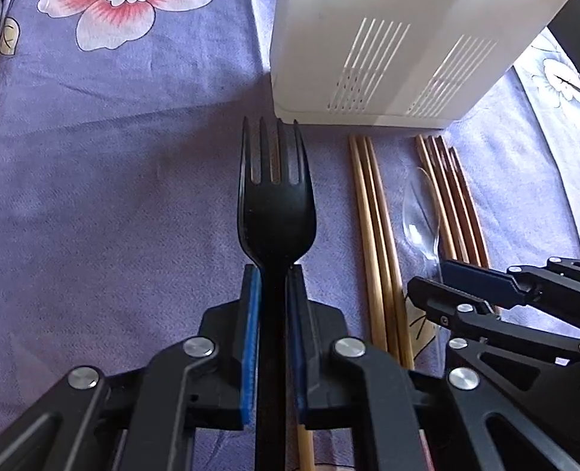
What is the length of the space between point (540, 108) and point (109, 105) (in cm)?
37.4

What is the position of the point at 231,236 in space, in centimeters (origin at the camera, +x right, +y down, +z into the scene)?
(-3.2, 0.1, 20.2)

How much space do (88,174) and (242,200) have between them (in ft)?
0.433

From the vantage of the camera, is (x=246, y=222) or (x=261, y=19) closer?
(x=246, y=222)

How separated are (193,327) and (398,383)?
138mm

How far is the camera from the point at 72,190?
7.55 inches

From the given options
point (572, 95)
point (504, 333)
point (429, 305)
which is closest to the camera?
point (504, 333)

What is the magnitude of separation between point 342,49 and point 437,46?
0.164 feet

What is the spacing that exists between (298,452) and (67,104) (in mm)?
261

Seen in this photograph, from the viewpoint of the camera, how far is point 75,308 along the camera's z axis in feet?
0.577

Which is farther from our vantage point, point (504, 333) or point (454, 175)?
point (454, 175)

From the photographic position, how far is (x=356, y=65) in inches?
6.70

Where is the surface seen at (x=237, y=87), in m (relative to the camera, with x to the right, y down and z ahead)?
(-0.035, -0.098, 0.229)

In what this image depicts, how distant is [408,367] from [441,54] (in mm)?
170

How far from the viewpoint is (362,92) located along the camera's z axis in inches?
7.64

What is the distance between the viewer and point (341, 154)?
0.227 meters

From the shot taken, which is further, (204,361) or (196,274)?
(196,274)

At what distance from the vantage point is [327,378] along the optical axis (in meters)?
0.077

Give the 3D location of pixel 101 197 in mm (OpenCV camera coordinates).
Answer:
(-110, -20, 195)

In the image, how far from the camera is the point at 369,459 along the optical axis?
0.172ft

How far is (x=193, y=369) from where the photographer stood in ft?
0.244

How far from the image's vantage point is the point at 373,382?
2.74 inches

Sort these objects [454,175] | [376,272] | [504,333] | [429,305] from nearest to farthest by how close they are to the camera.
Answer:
[504,333]
[429,305]
[376,272]
[454,175]
